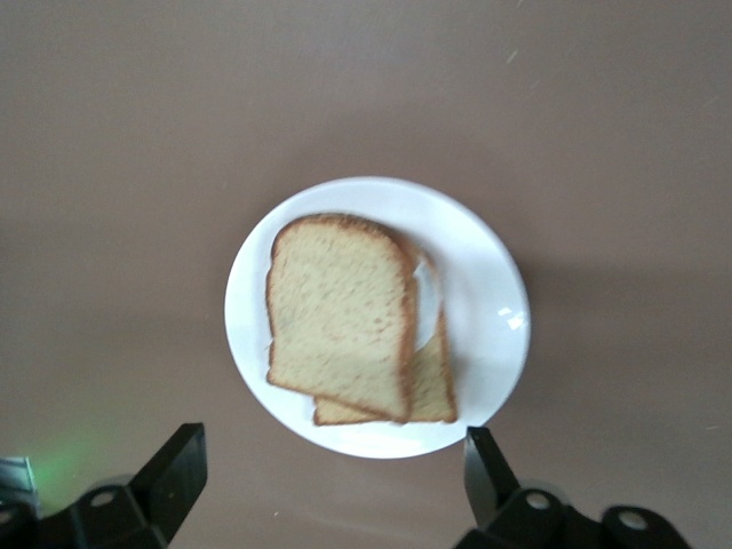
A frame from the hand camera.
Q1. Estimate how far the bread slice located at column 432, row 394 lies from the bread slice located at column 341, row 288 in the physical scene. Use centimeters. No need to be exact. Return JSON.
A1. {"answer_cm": 11}

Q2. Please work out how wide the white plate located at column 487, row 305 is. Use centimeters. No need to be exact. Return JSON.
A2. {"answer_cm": 23}

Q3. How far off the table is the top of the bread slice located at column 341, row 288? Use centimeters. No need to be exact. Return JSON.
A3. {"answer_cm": 4}

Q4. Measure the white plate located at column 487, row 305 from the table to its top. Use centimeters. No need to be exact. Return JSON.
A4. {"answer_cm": 3}

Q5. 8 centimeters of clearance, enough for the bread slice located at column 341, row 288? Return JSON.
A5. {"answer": false}

